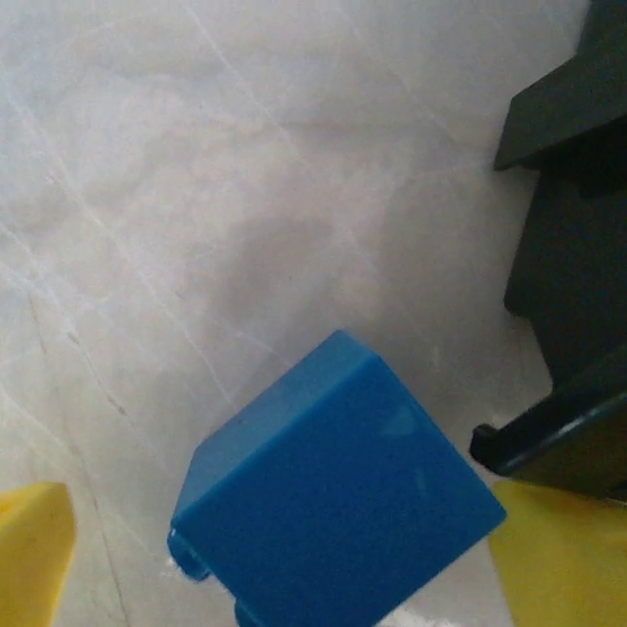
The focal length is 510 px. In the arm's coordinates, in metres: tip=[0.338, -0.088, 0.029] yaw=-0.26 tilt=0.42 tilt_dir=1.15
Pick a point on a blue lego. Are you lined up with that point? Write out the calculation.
Blue lego: at (335, 497)
Going straight down, the gripper lands at: (279, 509)
Gap right in the image ≈ 0.006 m
Gap up in the image ≈ 0.011 m
Image right, in the arm's axes = (cos(yaw), sin(yaw)) = (cos(-0.26), sin(-0.26)) = (0.966, -0.257)
Image up, in the arm's axes = (-sin(yaw), cos(yaw)) = (0.257, 0.966)
Move = gap right × image right + gap up × image up = 0.006 × (0.966, -0.257) + 0.011 × (0.257, 0.966) = (0.009, 0.009) m
New position = tip + move = (0.338, -0.088) + (0.009, 0.009) = (0.347, -0.079) m
Length of the move = √(0.009² + 0.009²) = 0.013 m
Lined up (within 0.02 m)? 0.013 < 0.02, so yes
